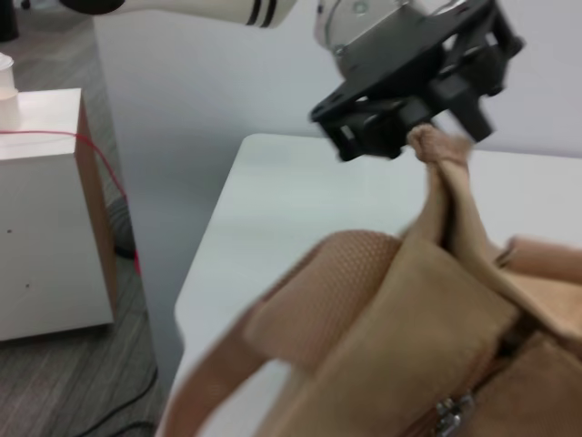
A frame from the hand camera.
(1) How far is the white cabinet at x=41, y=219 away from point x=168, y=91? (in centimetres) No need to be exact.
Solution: The distance from the white cabinet at x=41, y=219 to point x=168, y=91 is 63cm.
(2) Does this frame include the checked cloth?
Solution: no
